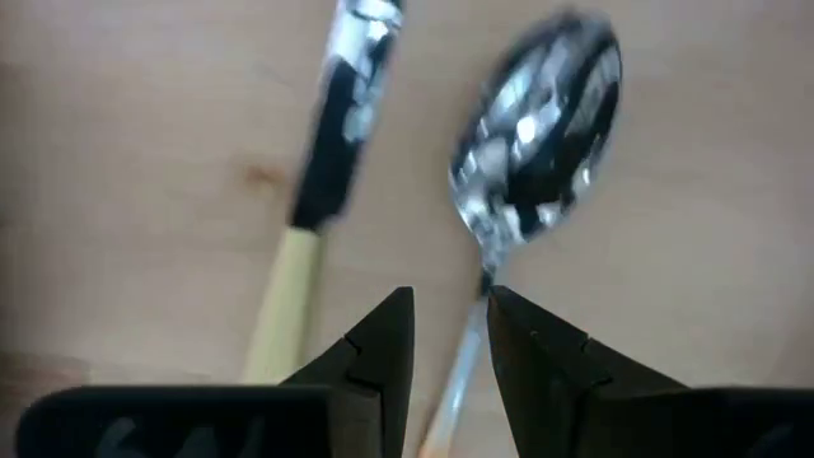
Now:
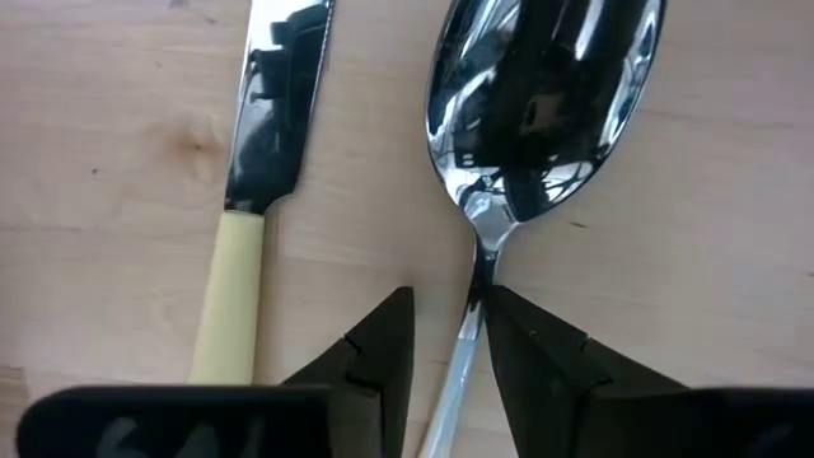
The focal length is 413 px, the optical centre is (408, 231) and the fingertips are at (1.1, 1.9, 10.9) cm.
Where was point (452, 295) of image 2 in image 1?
[459, 302]
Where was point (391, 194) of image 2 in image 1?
[414, 222]
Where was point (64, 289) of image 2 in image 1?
[138, 290]
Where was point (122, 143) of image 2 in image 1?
[206, 171]
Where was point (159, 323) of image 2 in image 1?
[226, 323]
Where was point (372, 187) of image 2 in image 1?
[400, 217]
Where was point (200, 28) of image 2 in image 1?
[278, 88]
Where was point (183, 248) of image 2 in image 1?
[247, 257]
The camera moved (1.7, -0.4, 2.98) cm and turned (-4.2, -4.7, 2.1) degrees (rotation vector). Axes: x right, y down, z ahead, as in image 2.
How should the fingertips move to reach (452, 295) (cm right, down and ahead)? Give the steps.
In image 1: (459, 302)
Lens distortion: small
Without the rotation = (459, 302) rotated by (4.2, 4.7, -2.1) degrees = (495, 269)
Parallax in x = 495 − 452 = 43 px
Pixels from centre = 495 − 408 = 87 px
Depth = (focal length × move right − pixels from centre × move ahead) ÷ parallax = (413 × 1.7 − 87 × 2.98) ÷ 43 = (702.1 − 259.26) ÷ 43 = 442.84 ÷ 43 = 10.3 cm
Right of the camera = (x − centre x) × depth ÷ focal length = (452 − 408) × 10.3 ÷ 413 = 1.1 cm
Down from the camera = (y − centre y) × depth ÷ focal length = (295 − 231) × 10.3 ÷ 413 = 1.6 cm
From the fingertips = (right, down, depth) − fingertips = (1.1, 1.6, 10.3) − (1.1, 1.9, 10.9) = (0.0, -0.3, -0.6) cm
Would the fingertips close on that exact spot? yes
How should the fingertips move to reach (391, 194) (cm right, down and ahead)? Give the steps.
In image 1: (414, 222)
Lens distortion: small
Without the rotation = (414, 222) rotated by (4.2, 4.7, -2.1) degrees = (447, 191)
Parallax in x = 447 − 391 = 56 px
Pixels from centre = 447 − 408 = 39 px
Depth = (focal length × move right − pixels from centre × move ahead) ÷ parallax = (413 × 1.7 − 39 × 2.98) ÷ 56 = (702.1 − 116.22) ÷ 56 = 585.88 ÷ 56 = 10.5 cm
Right of the camera = (x − centre x) × depth ÷ focal length = (391 − 408) × 10.5 ÷ 413 = -0.4 cm
Down from the camera = (y − centre y) × depth ÷ focal length = (194 − 231) × 10.5 ÷ 413 = -0.9 cm
From the fingertips = (right, down, depth) − fingertips = (-0.4, -0.9, 10.5) − (1.1, 1.9, 10.9) = (-1.5, -2.8, -0.4) cm
Would the fingertips close on that exact spot? no
